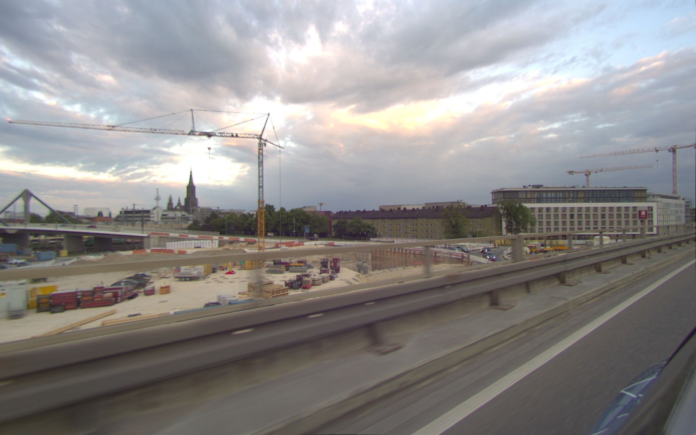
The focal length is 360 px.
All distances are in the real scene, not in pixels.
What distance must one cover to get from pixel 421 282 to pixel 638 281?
5331 cm

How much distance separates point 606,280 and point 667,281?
7.97 feet

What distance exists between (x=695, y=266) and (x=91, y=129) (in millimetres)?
97384

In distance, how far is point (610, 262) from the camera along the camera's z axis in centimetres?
921

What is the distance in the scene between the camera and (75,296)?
42288 mm

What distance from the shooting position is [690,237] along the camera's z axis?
55.0 feet

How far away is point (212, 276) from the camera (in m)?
58.3

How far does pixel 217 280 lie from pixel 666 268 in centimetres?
5296

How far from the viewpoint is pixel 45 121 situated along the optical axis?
78.4m

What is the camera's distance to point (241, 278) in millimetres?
55975

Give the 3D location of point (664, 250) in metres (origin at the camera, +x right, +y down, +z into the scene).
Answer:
(11.99, 1.34, 13.45)

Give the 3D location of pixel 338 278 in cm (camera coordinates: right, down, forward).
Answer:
(-78, 967, 5593)

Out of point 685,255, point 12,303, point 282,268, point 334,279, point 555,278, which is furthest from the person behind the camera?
point 282,268

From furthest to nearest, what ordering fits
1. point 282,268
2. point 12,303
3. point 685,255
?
point 282,268 > point 12,303 > point 685,255

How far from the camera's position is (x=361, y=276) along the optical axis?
5969 centimetres

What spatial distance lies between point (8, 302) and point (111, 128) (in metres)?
51.3

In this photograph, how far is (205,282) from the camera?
173ft

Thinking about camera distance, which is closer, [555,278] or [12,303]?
[555,278]

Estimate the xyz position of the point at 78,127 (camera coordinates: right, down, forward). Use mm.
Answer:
(-58411, -18210, 79340)

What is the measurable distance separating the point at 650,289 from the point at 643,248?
4.60 m

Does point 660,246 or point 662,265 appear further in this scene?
point 660,246

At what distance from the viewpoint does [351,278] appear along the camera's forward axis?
5643 cm

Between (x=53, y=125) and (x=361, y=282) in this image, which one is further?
(x=53, y=125)
